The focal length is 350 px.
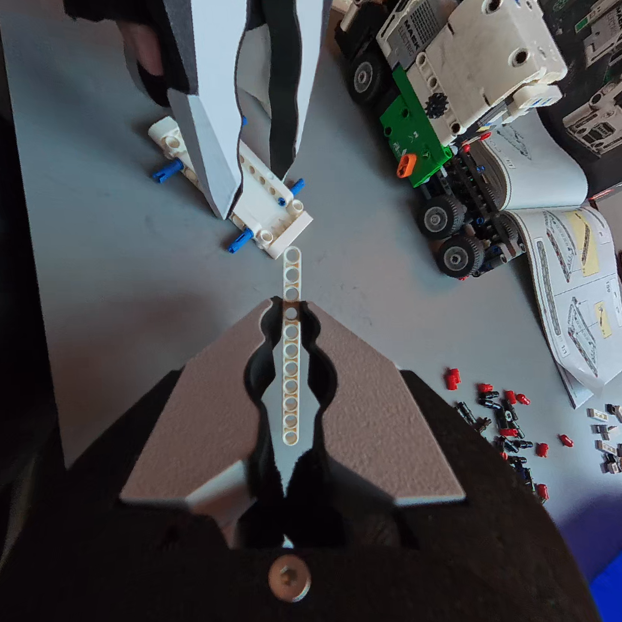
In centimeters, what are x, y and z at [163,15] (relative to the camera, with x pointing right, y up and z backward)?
(-4.4, 8.6, -10.8)

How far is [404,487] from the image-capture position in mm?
64

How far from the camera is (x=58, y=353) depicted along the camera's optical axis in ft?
0.425

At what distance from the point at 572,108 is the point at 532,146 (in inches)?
3.96

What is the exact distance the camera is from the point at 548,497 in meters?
0.254

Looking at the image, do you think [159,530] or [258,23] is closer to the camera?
[159,530]

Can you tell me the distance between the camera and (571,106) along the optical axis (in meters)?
0.438

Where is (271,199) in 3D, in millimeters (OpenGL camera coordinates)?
(-24, 62, -204)

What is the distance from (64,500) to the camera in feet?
0.192

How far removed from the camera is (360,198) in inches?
9.85

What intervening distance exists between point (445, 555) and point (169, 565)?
0.141 ft

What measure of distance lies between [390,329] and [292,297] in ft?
0.251

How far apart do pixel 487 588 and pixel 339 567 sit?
0.021 meters

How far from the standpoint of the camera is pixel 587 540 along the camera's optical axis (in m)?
0.261

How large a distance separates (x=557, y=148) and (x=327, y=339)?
468 mm

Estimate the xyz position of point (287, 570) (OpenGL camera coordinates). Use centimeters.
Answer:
(-0.4, -3.9, -4.8)

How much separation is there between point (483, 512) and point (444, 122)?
0.783 ft

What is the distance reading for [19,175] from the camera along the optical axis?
0.149m

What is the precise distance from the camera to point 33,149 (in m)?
0.150
